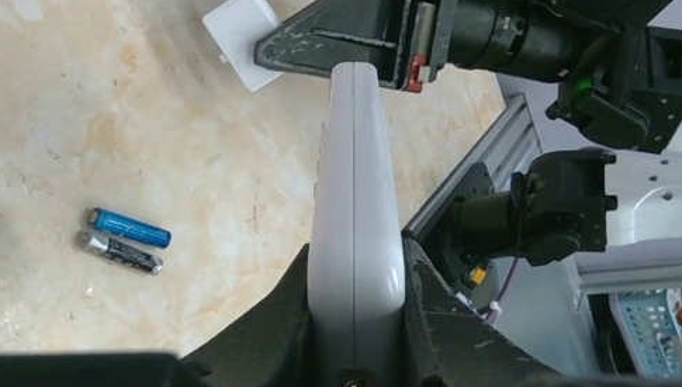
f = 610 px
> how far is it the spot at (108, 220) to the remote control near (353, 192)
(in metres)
0.212 meters
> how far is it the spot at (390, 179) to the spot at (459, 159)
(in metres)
0.526 meters
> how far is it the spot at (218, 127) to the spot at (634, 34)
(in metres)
0.259 meters
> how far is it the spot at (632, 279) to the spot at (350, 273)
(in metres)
0.873 meters
